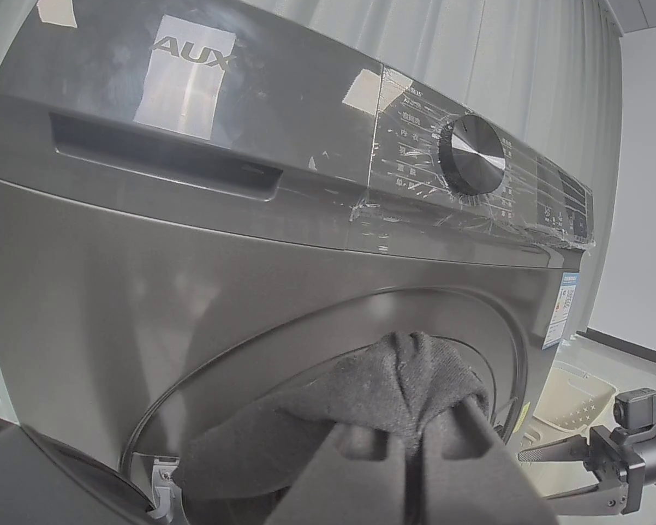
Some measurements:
Looking through the camera, the point at (296, 11) is about 0.540 m away.
The z-distance from the camera to the point at (459, 127) is 0.162 m.
As for the point at (548, 407) and the point at (380, 301), the farther away is the point at (548, 407).
In terms of distance to the camera, between the point at (553, 103) and the point at (429, 108) the larger belongs to the point at (553, 103).
The z-distance from the camera to the point at (409, 113) is 0.161 m.
The direct distance between the point at (459, 127) and the point at (380, 301) works out to 0.135 m.
